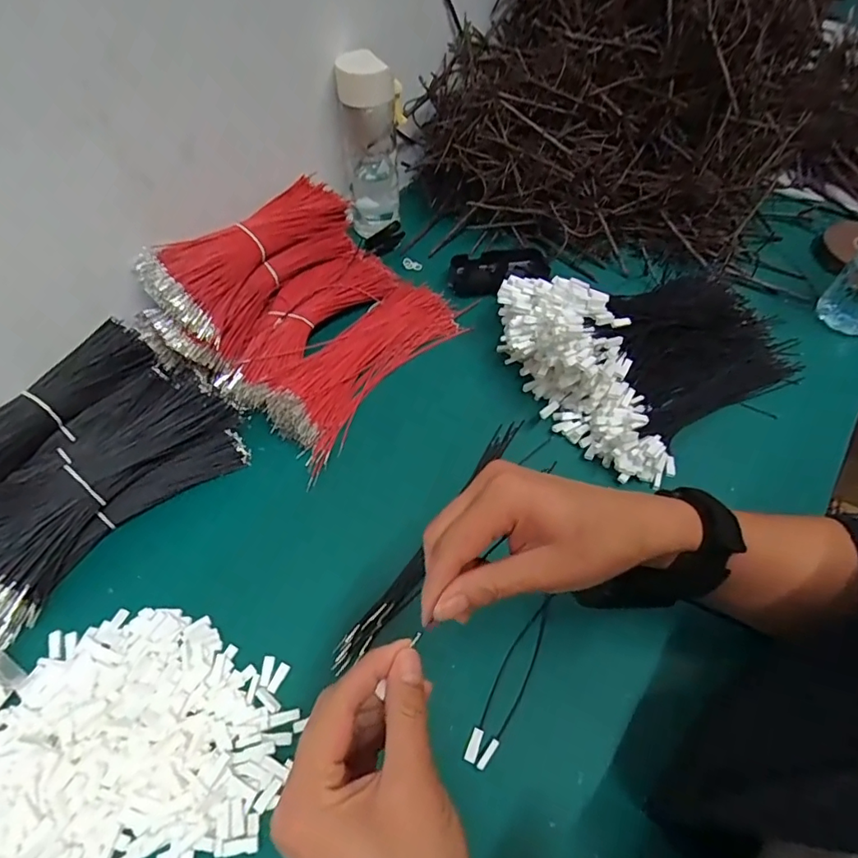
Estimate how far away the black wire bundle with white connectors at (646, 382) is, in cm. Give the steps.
Endpoints: (506, 361), (793, 363)
Actual size: about 27.0 cm
Size in pixels = sqrt((793 - 506)^2 + (363 - 361)^2) = 287 px
Focal length: about 530 px
Distance = focal length * actual size / size in pixels = 530 * 27.0 / 287 = 49.9 cm
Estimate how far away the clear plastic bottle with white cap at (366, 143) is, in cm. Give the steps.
Endpoints: (357, 49), (380, 231)
Actual size: about 21.0 cm
Size in pixels = sqrt((380 - 357)^2 + (231 - 49)^2) = 183 px
Distance = focal length * actual size / size in pixels = 530 * 21.0 / 183 = 60.8 cm
